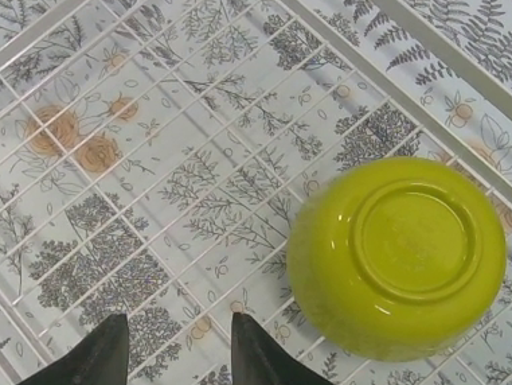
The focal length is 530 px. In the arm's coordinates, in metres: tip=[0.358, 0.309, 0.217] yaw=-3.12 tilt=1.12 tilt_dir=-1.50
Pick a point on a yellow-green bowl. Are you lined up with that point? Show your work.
Yellow-green bowl: pixel (395, 251)
Where the gripper would land, going straight down: (214, 361)
Gap right in the image ≈ 0.091 m
Gap up in the image ≈ 0.045 m
Image right, in the arm's axes = (cos(yaw), sin(yaw)) = (cos(-3.12), sin(-3.12)) = (-1.000, -0.022)
Image up, in the arm's axes = (-sin(yaw), cos(yaw)) = (0.022, -1.000)
Move = gap right × image right + gap up × image up = 0.091 × (-1.000, -0.022) + 0.045 × (0.022, -1.000) = (-0.090, -0.047) m
Goal = tip + move = (0.358, 0.309) + (-0.090, -0.047) = (0.268, 0.262) m
Distance to move = √((-0.090)² + (-0.047)²) = 0.102 m
Lined up (within 0.02 m)? 0.102 ≥ 0.02, so no
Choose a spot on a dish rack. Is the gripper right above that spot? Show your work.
Dish rack: pixel (85, 207)
Where the gripper would land, going straight down: (214, 361)
Gap right in the image ≈ -0.089 m
Gap up in the image ≈ 0.105 m
Image right, in the arm's axes = (cos(yaw), sin(yaw)) = (cos(-3.12), sin(-3.12)) = (-1.000, -0.022)
Image up, in the arm's axes = (-sin(yaw), cos(yaw)) = (0.022, -1.000)
Move = gap right × image right + gap up × image up = -0.089 × (-1.000, -0.022) + 0.105 × (0.022, -1.000) = (0.091, -0.103) m
Goal = tip + move = (0.358, 0.309) + (0.091, -0.103) = (0.449, 0.206) m
Distance to move = √(0.091² + (-0.103)²) = 0.137 m
Lined up (within 0.02 m)? 0.137 ≥ 0.02, so no
